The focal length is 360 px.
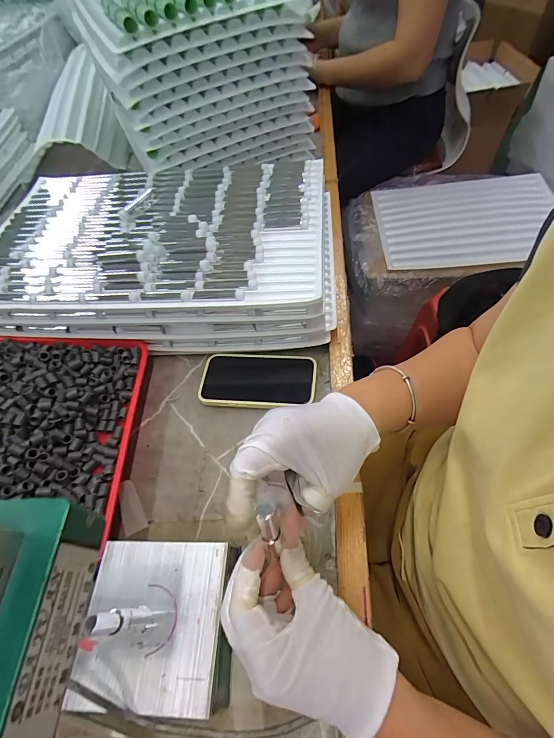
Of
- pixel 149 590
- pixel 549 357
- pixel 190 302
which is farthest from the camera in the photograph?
pixel 190 302

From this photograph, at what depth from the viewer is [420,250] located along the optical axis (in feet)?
2.89

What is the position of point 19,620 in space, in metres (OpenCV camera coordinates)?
(-0.093, 0.092, 0.133)

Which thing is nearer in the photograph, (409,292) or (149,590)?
(149,590)

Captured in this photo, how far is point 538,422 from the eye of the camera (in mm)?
207

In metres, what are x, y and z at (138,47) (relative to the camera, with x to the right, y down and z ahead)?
(-0.190, -0.446, 0.514)

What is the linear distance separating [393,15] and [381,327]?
73.5 centimetres

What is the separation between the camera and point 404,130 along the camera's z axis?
98.8cm

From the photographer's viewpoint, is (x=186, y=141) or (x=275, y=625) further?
(x=186, y=141)

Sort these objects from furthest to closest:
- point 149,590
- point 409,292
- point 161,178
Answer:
point 409,292
point 161,178
point 149,590

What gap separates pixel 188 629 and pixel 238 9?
771 mm

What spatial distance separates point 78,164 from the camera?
2.753ft

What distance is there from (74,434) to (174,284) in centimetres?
21.8

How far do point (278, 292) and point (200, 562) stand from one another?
0.968 feet

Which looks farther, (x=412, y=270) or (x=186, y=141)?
(x=412, y=270)

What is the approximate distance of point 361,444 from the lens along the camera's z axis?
0.856 ft

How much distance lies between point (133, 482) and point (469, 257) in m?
0.86

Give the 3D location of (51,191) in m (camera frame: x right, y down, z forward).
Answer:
(-0.367, -0.291, 0.609)

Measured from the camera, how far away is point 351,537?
0.34 metres

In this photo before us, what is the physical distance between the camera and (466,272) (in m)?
0.82

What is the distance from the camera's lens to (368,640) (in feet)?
0.74

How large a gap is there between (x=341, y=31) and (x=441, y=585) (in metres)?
1.32

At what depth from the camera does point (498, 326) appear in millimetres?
250
